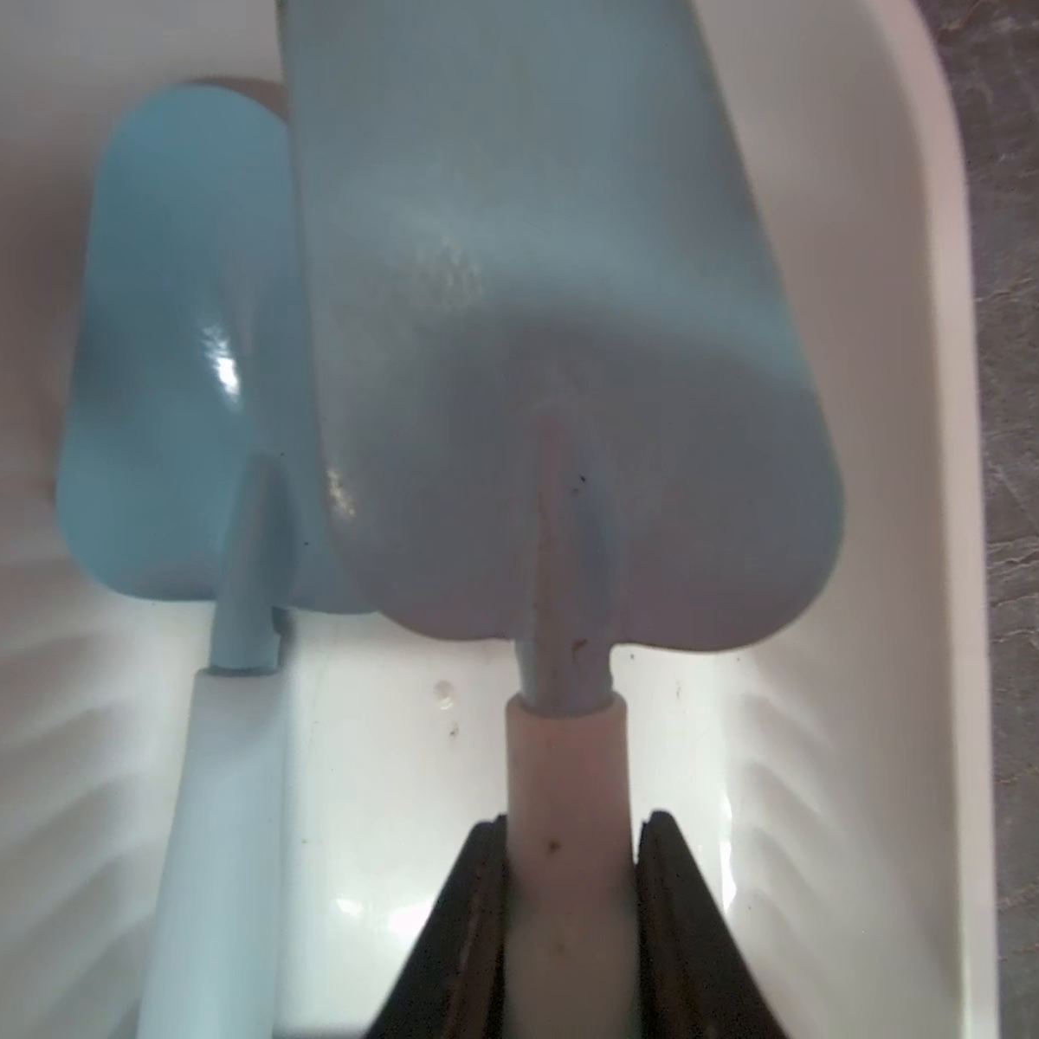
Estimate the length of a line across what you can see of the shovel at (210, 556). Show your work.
Physical span ≈ 15.9 cm
Edges: (141, 105), (276, 980)
Span in pixels = √((276 - 141)² + (980 - 105)²) = 885 px
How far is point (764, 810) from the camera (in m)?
0.146
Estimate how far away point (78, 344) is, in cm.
11.0
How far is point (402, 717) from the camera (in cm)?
13.5
